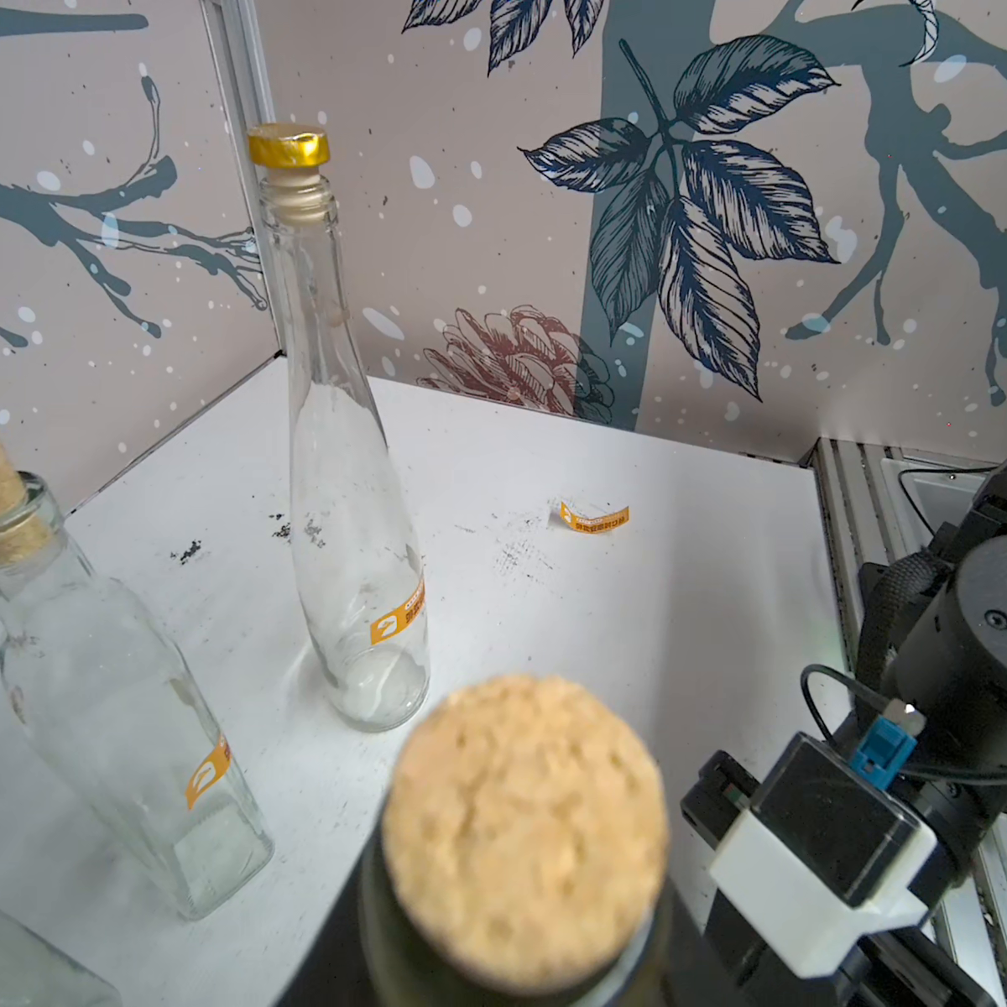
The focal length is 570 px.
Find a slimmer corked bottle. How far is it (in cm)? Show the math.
Pixel: (353, 543)
Opposite edges: (269, 124), (390, 727)
Span in the image = sqrt((390 - 269)^2 + (727 - 124)^2) = 615 px
True span ≈ 33.2 cm
Distance = focal length * true span / span in the image = 570 * 33.2 / 615 = 30.8 cm
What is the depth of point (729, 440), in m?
0.729
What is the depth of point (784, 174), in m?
0.534
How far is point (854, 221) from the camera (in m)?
0.541
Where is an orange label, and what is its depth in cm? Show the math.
Pixel: (393, 620)
Opposite edges: (371, 642), (425, 591)
Span in the image = sqrt((425 - 371)^2 + (642 - 591)^2) = 74 px
True span ≈ 4.2 cm
Distance = focal length * true span / span in the image = 570 * 4.2 / 74 = 32.4 cm
